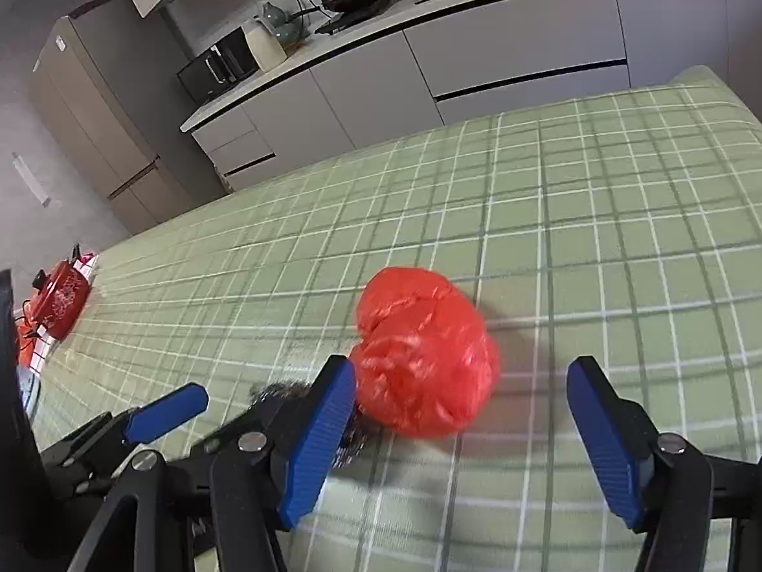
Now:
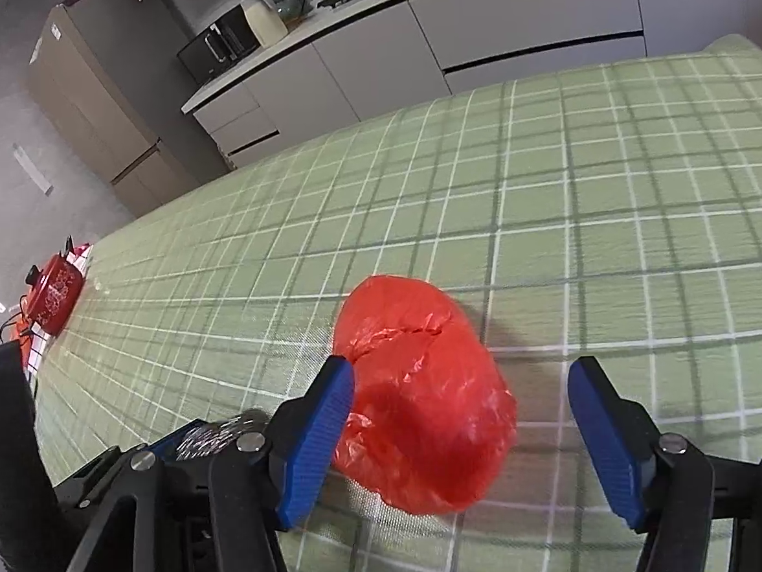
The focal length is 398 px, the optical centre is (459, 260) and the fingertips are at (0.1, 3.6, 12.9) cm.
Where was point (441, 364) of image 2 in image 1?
[443, 329]
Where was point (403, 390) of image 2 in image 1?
[413, 350]
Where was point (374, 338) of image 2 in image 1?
[393, 306]
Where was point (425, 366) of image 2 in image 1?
[432, 330]
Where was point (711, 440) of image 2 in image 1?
[651, 384]
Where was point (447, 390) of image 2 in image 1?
[447, 351]
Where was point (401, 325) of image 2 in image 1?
[415, 295]
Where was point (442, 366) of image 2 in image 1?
[444, 331]
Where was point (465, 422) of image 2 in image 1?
[461, 376]
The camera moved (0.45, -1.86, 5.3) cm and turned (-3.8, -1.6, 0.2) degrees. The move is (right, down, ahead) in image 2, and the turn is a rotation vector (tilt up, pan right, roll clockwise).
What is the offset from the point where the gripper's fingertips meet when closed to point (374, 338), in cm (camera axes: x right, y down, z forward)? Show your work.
Match in image 1: (393, 306)
Lens distortion: small
Corrected for the turn = (393, 306) rotated by (3.8, 1.6, -0.2) degrees = (405, 279)
Disparity in y = 279 - 338 = -59 px
Pixels from centre = 279 - 260 = 19 px
Depth = (focal length · move down - pixels from centre · move ahead) / disparity = (398 · (-1.86) - 19 · 5.3) / (-59) = (-740.28 - 100.7) / (-59) = -840.98 / (-59) = 14.3 cm
Right of the camera = (x - centre x) · depth / focal length = (374 - 459) · 14.3 / 398 = -3.1 cm
Down from the camera = (y - centre y) · depth / focal length = (338 - 260) · 14.3 / 398 = 2.8 cm
From the fingertips = (right, down, depth) - fingertips = (-3.1, 2.8, 14.3) - (0.1, 3.6, 12.9) = (-3.2, -0.8, 1.4) cm
Would the fingertips close on that exact spot? no
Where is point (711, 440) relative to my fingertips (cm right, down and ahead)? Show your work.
Match in image 1: (651, 384)
Lens distortion: too large to triangulate
Estimated depth ≈ 11.2 cm
Right of the camera ≈ 9.2 cm
Down from the camera ≈ 6.5 cm
From the fingertips = (right, down, depth) - fingertips = (9.2, 6.5, 11.2) - (0.1, 3.6, 12.9) = (9.1, 2.9, -1.7) cm
Would the fingertips close on that exact spot? no
